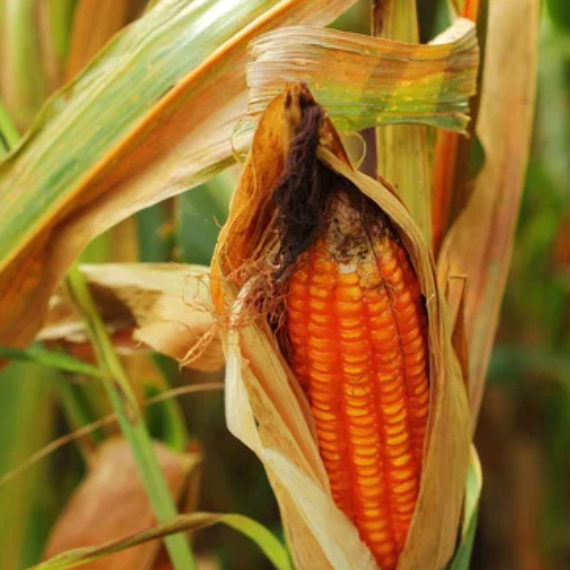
The Euclidean distance from the dried husk at pixel 296,444 to the green stem at pixel 158,495 measures 13.3 centimetres.
The Euclidean distance from the green leaf at pixel 370,76 to the corn cob at pixel 362,369 measures 11.3 centimetres.
The Euclidean distance from the surface at 416,470 to the surface at 458,158 measures 14.7 centimetres.
